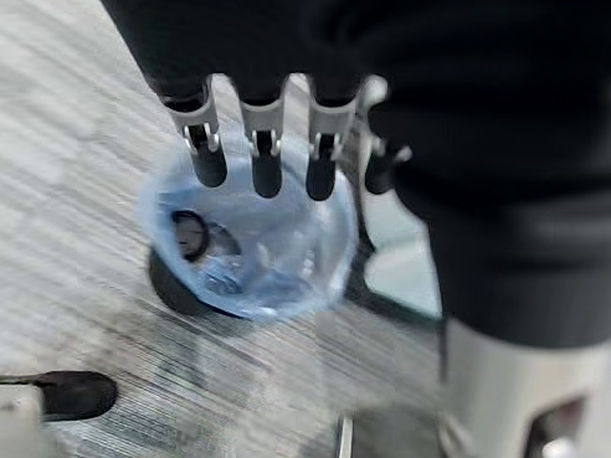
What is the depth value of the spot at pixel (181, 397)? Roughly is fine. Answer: Approximately 61cm
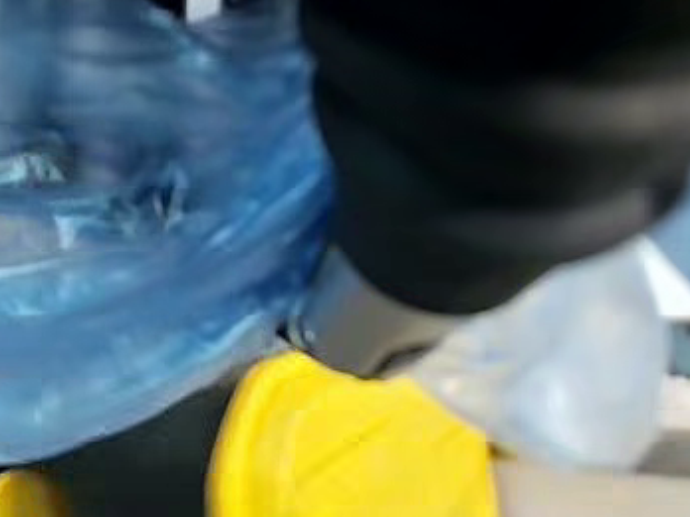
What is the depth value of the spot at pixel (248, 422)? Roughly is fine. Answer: Approximately 37cm
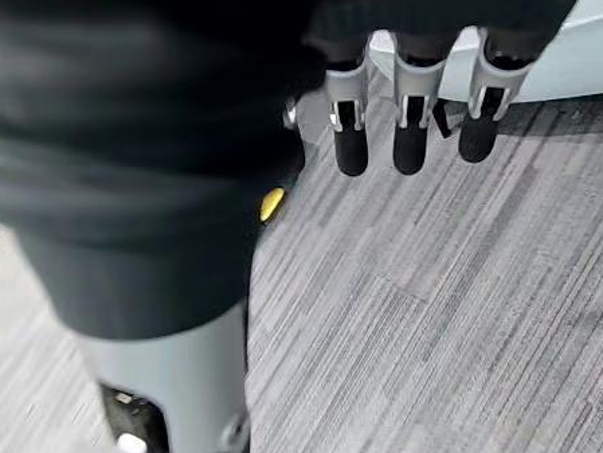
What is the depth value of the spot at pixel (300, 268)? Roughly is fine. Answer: Approximately 108cm
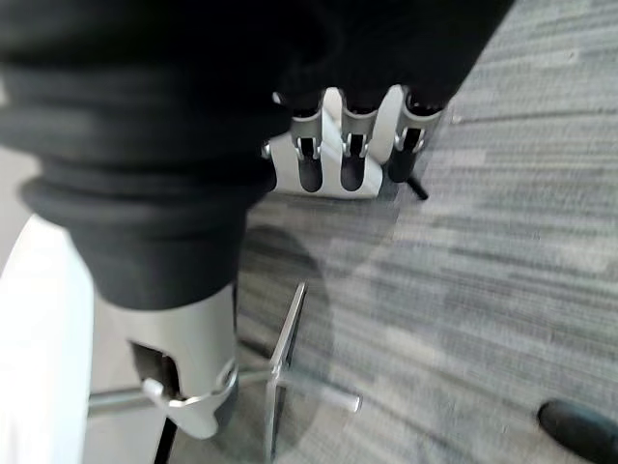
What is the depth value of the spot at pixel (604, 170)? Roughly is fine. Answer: Approximately 51cm
